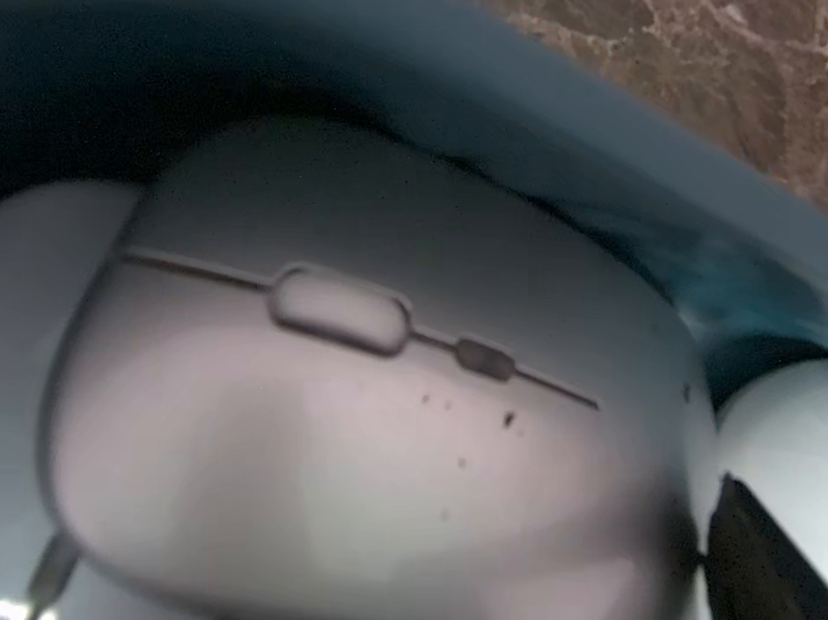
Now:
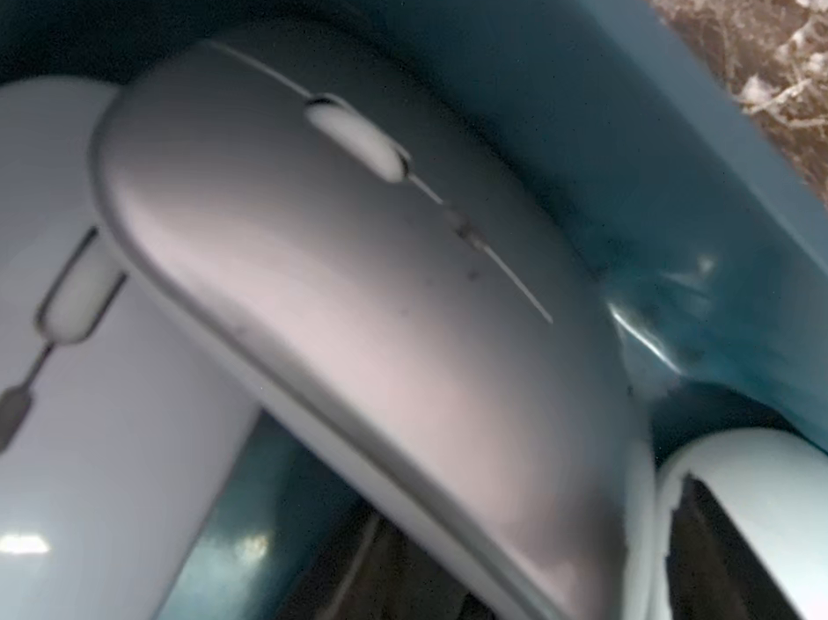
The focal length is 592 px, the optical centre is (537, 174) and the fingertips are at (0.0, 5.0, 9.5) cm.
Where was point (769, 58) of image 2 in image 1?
out of view
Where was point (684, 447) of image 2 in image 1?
[738, 392]
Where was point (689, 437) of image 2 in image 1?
[749, 383]
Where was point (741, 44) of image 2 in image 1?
out of view
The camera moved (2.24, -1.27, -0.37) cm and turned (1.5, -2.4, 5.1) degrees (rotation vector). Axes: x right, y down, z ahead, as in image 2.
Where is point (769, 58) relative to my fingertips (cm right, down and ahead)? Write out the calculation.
Same point in image 1: out of view, so can't triangulate
Depth: about 14.0 cm
Right of the camera = (x - centre x) * depth / focal length = (769 - 537) * 14.0 / 592 = 5.5 cm
Down from the camera = (y - centre y) * depth / focal length = (58 - 174) * 14.0 / 592 = -2.7 cm
Offset = (right, down, depth) - fingertips = (5.5, -2.7, 14.0) - (0.0, 5.0, 9.5) = (5.5, -7.7, 4.5) cm
Would closing now pinch that exact spot? no
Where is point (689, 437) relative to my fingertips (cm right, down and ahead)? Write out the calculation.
Same point in image 1: (749, 383)
Lens distortion: small
Without the rotation = (749, 383) rotated by (-1.5, 2.4, -5.1) degrees = (799, 383)
Parallax in x = 799 - 689 = 110 px
Pixels from centre = 799 - 537 = 262 px
Depth = (focal length * move right - pixels from centre * move ahead) / parallax = (592 * 2.24 - 262 * (-0.37)) / 110 = (1326.08 - (-96.94)) / 110 = 1423.02 / 110 = 12.9 cm
Right of the camera: about 3.4 cm
Down from the camera: about 5.4 cm
Offset = (right, down, depth) - fingertips = (3.4, 5.4, 12.9) - (0.0, 5.0, 9.5) = (3.4, 0.4, 3.4) cm
Would closing now pinch that exact spot? no
